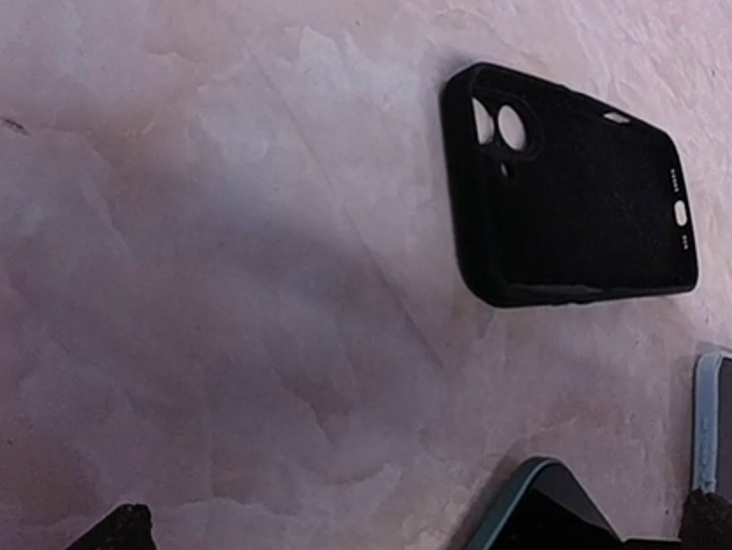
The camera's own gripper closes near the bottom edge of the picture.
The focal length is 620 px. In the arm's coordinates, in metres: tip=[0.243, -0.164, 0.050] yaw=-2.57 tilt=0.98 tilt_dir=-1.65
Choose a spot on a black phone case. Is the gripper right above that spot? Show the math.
Black phone case: pixel (562, 220)
Spot straight below the gripper: (280, 507)
Gap right in the image ~ 0.102 m
Gap up in the image ~ 0.083 m
Image right, in the arm's axes = (cos(yaw), sin(yaw)) = (cos(-2.57), sin(-2.57)) = (-0.841, -0.541)
Image up, in the arm's axes = (-sin(yaw), cos(yaw)) = (0.541, -0.841)
Move = gap right * image right + gap up * image up = 0.102 * (-0.841, -0.541) + 0.083 * (0.541, -0.841) = (-0.041, -0.125) m
Target = tip + move = (0.243, -0.164) + (-0.041, -0.125) = (0.202, -0.289) m
Distance to move = sqrt((-0.041)**2 + (-0.125)**2) = 0.132 m
Lined up (within 0.02 m)? 0.132 >= 0.02, so no
